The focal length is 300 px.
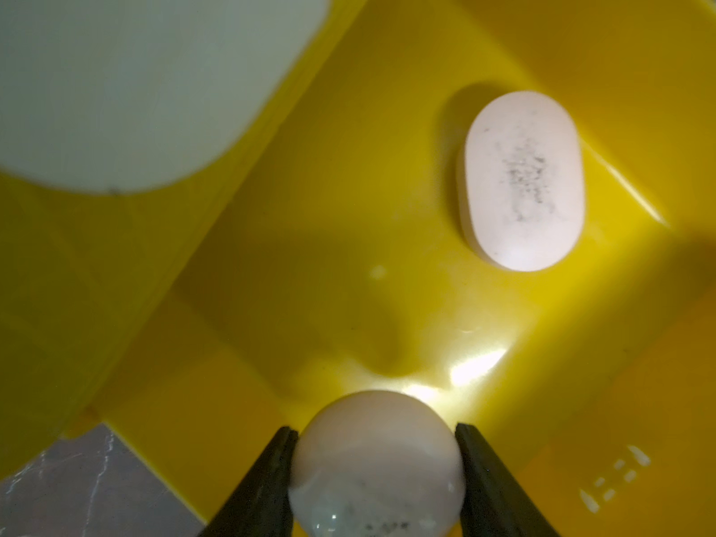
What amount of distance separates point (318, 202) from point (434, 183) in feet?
0.175

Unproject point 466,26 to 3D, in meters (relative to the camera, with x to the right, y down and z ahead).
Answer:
(0.046, -0.096, 0.124)

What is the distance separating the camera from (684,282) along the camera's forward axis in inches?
4.69

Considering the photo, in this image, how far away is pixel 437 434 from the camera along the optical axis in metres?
0.079

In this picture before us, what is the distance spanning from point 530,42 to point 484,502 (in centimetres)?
14.0

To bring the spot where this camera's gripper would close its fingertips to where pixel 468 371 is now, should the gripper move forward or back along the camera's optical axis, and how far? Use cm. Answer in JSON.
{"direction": "forward", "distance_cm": 3.9}

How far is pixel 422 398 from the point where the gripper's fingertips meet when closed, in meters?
0.050

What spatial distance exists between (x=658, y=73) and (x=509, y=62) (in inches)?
2.11

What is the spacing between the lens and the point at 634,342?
123 millimetres

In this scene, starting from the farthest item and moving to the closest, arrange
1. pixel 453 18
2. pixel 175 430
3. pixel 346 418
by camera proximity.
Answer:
pixel 453 18 → pixel 175 430 → pixel 346 418

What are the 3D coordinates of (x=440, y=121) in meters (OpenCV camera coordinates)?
(0.036, -0.060, 0.129)

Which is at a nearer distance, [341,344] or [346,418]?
[346,418]

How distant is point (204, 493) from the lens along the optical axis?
95 mm

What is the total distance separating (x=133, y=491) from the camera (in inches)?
6.78

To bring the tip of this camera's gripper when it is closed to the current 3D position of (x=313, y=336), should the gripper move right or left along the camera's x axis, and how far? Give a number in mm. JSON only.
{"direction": "left", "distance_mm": 26}

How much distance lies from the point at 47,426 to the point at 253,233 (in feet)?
0.295

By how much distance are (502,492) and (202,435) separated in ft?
0.315

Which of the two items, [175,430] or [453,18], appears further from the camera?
[453,18]

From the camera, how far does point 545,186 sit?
10.0cm

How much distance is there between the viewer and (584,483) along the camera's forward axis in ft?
0.346

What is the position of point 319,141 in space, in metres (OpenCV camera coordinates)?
(-0.017, -0.054, 0.137)

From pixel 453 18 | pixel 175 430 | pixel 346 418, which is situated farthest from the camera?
pixel 453 18

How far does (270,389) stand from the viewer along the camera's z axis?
147 millimetres

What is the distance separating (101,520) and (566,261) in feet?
0.901

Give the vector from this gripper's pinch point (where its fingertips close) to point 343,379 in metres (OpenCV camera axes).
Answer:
(-0.012, -0.001, 0.048)

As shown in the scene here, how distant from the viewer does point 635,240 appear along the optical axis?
0.396 feet
